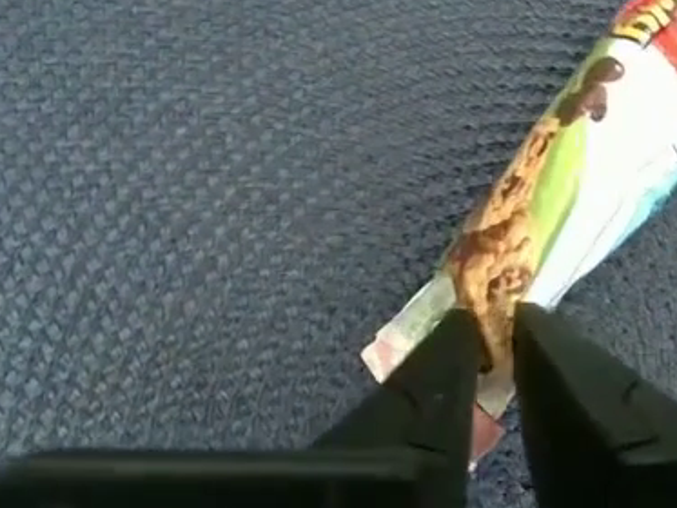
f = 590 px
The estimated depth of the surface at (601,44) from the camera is 117mm.
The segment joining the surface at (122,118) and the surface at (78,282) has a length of 41mm.
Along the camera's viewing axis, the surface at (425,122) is 141mm out.
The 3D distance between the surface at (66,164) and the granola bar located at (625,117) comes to 130mm.
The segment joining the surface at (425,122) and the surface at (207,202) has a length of 56mm.
